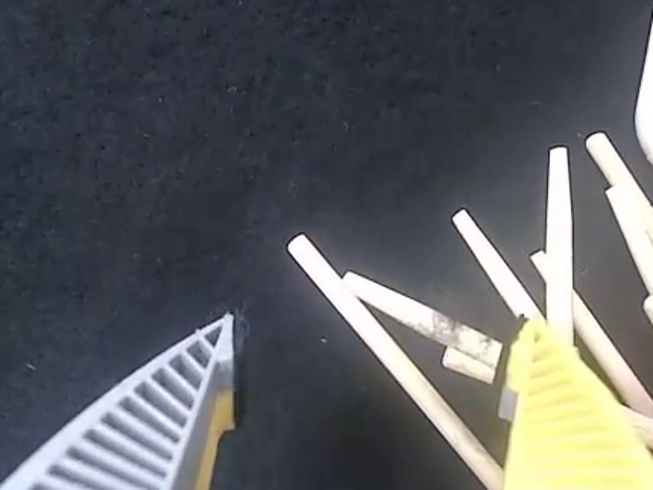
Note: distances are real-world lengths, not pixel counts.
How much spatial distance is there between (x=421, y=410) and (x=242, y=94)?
9.6 centimetres

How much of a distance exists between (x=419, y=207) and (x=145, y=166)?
7.3 cm

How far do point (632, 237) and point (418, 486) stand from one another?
8.1 cm

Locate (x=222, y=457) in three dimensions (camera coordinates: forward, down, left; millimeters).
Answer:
(160, 49, 24)

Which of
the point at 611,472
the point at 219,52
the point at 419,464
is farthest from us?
the point at 219,52

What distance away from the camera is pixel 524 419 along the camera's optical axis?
0.105 meters

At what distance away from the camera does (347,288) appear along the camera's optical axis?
6.81 inches

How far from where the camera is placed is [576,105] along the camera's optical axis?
0.196m

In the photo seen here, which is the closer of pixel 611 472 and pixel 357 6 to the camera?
pixel 611 472

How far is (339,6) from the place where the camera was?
0.200 metres

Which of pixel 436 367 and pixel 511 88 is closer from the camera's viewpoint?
pixel 436 367

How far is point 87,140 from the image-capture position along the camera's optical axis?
181 millimetres

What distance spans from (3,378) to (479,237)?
4.78 inches

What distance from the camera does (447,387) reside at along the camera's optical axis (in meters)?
0.169

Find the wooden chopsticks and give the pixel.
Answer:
[558, 261]

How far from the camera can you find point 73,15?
0.192 metres

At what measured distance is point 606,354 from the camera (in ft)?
0.559

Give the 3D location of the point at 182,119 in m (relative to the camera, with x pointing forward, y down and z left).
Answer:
(0.185, -0.034, 0.039)
